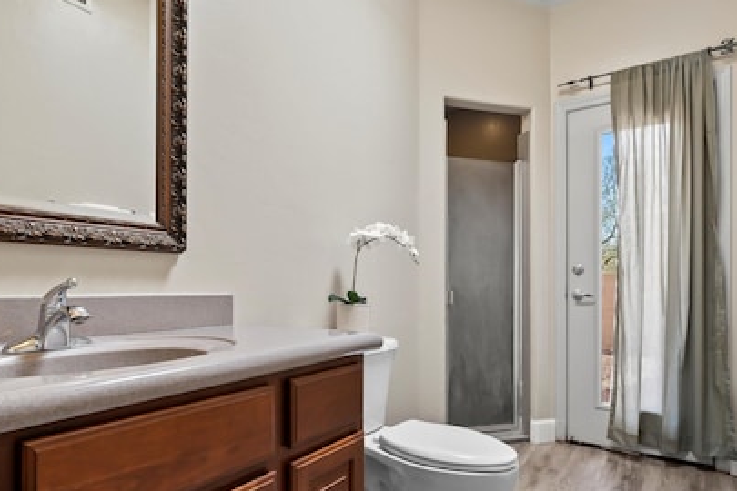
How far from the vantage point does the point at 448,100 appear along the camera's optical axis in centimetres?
312

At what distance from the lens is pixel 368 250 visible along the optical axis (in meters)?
2.38

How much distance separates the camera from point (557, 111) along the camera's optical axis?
130 inches

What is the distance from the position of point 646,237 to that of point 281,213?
2.06 metres

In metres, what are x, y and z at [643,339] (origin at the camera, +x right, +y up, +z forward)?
(1.46, -0.51, 2.86)

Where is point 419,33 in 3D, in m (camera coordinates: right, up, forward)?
(0.28, 1.17, 3.04)

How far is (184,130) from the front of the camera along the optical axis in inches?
56.7

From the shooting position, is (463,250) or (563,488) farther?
(463,250)

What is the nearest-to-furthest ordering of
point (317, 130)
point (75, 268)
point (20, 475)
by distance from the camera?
1. point (20, 475)
2. point (75, 268)
3. point (317, 130)

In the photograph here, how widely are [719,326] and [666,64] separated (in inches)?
54.9

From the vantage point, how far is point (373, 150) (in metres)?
2.48

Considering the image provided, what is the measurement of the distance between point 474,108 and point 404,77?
59 cm

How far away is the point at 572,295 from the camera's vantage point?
3177 mm

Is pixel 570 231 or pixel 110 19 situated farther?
pixel 570 231

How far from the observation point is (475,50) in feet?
10.4

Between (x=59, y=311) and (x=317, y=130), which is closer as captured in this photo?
(x=59, y=311)

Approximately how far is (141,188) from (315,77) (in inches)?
37.1

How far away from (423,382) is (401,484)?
1141 mm

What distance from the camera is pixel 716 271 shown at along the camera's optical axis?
2.74 meters

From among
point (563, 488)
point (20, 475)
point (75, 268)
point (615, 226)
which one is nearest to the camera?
point (20, 475)

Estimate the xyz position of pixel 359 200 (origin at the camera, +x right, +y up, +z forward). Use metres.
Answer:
(-0.04, 0.19, 2.33)

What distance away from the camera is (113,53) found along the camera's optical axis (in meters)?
1.31

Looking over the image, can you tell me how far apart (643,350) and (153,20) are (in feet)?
9.00
